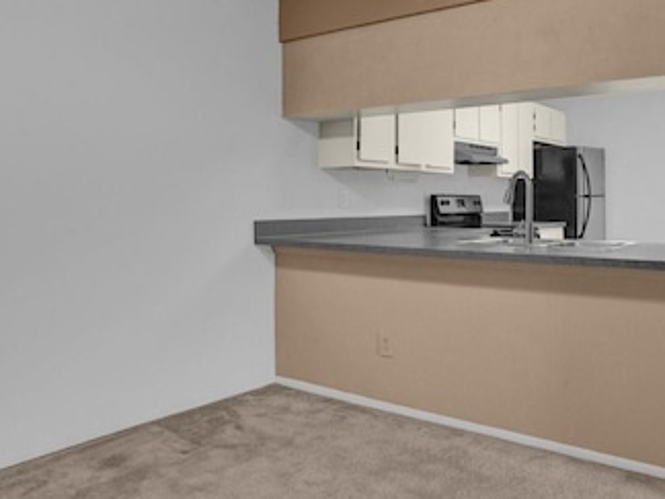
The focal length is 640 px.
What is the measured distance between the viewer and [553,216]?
4.96 meters

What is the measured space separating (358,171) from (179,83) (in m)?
1.34

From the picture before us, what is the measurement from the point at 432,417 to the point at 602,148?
3227 millimetres

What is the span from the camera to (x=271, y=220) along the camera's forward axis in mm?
3608

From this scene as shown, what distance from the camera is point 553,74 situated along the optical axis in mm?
2456

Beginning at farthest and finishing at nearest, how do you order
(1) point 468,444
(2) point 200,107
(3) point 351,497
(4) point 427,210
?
1. (4) point 427,210
2. (2) point 200,107
3. (1) point 468,444
4. (3) point 351,497

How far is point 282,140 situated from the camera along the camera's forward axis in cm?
364

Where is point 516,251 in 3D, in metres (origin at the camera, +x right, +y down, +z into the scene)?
(0.76, 0.01, 2.57)

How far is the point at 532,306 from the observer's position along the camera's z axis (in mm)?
2618

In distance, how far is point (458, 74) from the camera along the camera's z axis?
2779 mm

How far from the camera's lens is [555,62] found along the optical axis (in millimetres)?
2445

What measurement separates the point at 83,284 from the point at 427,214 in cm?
248

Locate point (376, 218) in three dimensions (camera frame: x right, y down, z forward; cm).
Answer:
(30, -21, 418)

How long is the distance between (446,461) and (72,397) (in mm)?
1584

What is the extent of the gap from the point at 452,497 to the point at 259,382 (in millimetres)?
1625

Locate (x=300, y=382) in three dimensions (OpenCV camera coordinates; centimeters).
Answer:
(-16, 72, 360)

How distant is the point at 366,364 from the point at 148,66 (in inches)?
69.7

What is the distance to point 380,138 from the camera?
3.69 m

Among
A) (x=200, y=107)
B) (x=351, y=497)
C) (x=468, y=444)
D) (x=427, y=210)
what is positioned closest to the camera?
(x=351, y=497)

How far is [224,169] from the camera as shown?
3.37 meters

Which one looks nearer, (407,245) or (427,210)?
(407,245)

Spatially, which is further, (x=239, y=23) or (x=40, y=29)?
(x=239, y=23)
